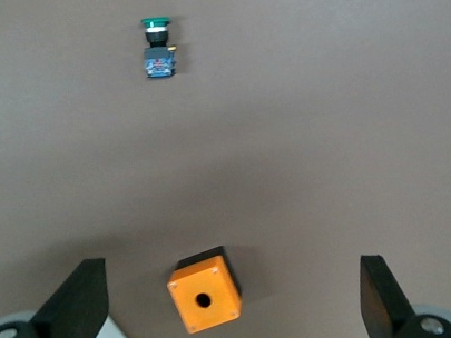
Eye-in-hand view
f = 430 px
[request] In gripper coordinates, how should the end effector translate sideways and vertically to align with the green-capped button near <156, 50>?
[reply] It's 0.123 meters left and 0.086 meters up.
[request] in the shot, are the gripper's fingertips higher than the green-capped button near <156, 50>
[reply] No.
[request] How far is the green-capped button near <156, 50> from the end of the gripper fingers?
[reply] It's 0.437 meters.
